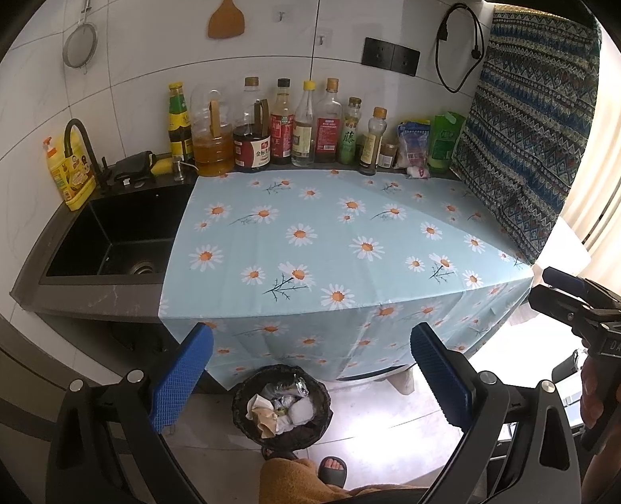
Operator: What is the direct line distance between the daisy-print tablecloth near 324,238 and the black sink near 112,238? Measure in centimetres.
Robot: approx 72.7 centimetres
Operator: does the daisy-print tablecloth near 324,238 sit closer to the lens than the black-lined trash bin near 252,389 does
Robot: yes
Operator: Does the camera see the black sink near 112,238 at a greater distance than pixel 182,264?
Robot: yes
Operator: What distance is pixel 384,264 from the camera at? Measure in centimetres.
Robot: 44.8 centimetres or so.
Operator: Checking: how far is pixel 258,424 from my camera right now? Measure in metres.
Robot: Looks like 0.498 metres.
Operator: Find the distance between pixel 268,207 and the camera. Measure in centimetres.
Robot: About 53.4 centimetres.
